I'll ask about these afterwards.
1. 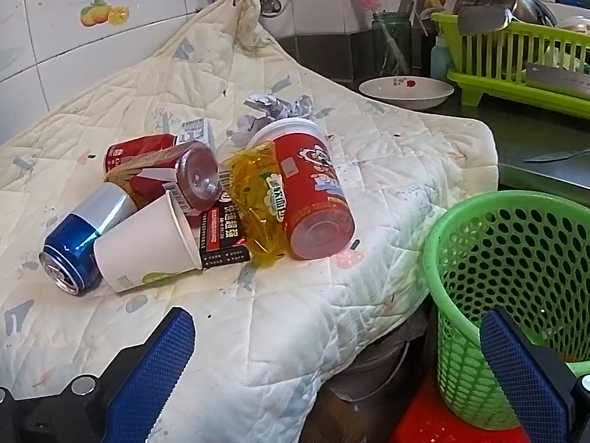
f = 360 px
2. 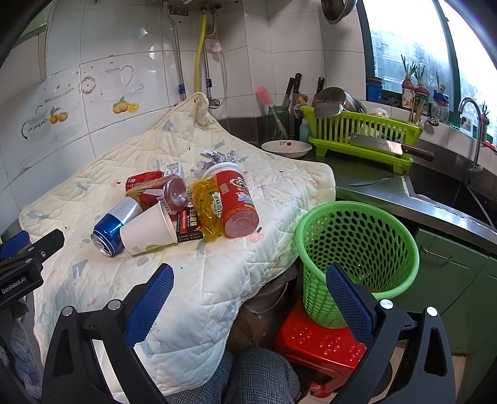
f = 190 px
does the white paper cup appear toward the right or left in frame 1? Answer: left
